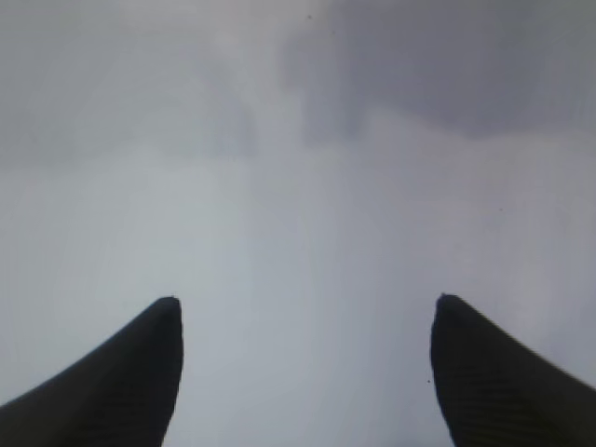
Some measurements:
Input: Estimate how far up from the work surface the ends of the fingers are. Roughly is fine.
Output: I'd estimate 11 cm.
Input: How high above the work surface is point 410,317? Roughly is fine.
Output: Its height is 0 cm.
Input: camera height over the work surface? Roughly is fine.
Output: The camera is at 22 cm.
